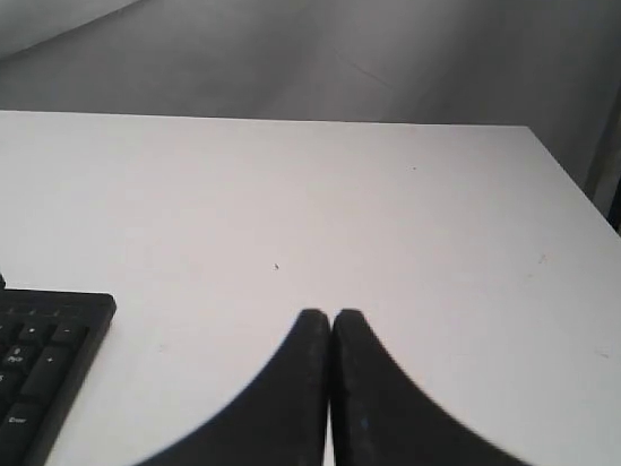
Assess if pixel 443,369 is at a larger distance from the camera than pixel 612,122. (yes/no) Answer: No
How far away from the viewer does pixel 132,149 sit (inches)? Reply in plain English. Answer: Pixel 132,149 sits 22.3 inches from the camera.
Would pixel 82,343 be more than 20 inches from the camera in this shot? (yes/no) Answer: No
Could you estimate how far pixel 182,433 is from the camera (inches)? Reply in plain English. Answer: The distance from the camera to pixel 182,433 comes out to 11.7 inches.
